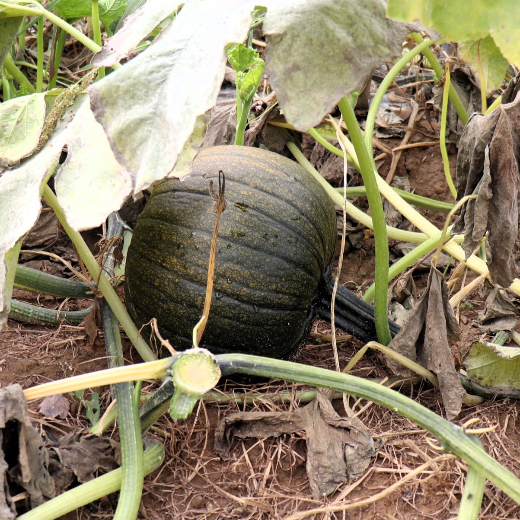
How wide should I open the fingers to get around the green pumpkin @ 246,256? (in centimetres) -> 26.6 centimetres.
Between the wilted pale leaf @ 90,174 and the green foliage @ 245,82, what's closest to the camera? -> The wilted pale leaf.
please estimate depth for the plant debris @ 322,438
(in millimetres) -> 1087 millimetres.
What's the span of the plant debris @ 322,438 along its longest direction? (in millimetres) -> 184 millimetres.
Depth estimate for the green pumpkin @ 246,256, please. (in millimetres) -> 1156 millimetres.
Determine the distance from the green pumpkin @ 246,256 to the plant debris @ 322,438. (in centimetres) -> 24.5 centimetres.
